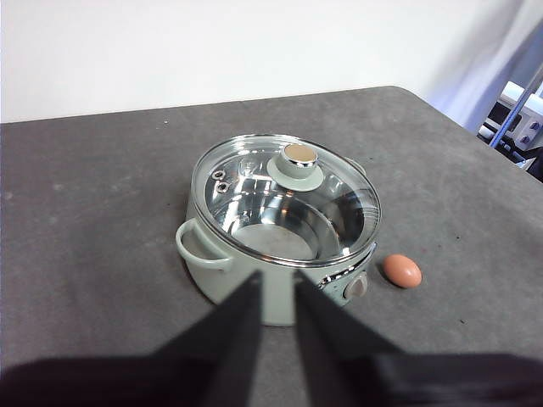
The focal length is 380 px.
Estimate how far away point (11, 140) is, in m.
0.64
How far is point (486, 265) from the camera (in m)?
0.65
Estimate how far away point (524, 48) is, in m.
1.39
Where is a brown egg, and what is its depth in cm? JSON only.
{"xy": [402, 270], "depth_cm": 56.3}
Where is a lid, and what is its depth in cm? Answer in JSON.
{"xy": [280, 218], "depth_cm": 58.2}
